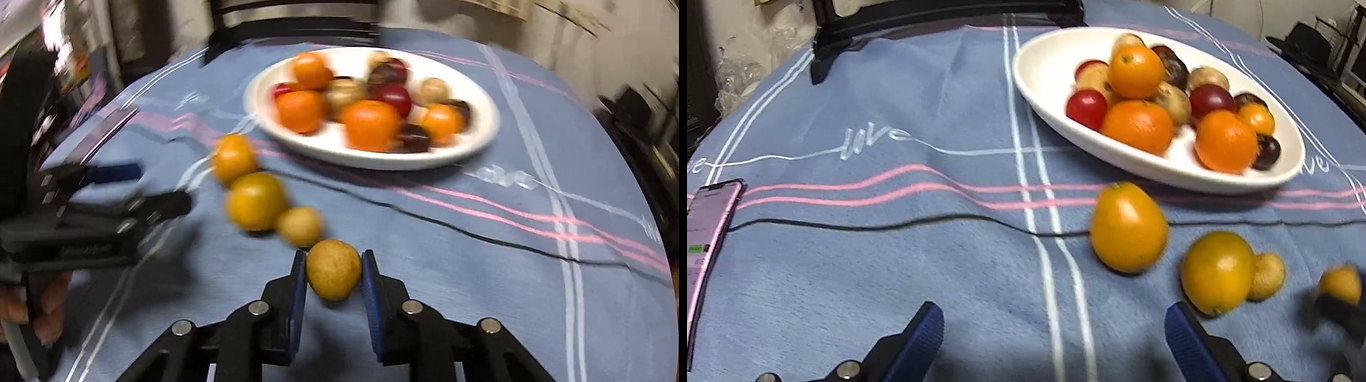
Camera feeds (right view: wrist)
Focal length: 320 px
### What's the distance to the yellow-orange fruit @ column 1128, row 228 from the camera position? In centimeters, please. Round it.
14cm, roughly.

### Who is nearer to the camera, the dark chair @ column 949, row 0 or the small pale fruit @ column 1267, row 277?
The small pale fruit is in front.

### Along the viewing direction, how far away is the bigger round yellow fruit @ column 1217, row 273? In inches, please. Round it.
Roughly 5in.

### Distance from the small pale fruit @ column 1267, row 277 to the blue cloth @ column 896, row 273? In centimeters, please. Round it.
About 19cm apart.

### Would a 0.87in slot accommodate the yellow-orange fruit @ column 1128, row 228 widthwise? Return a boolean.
False

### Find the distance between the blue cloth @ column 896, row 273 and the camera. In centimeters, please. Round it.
Depth: 14cm.

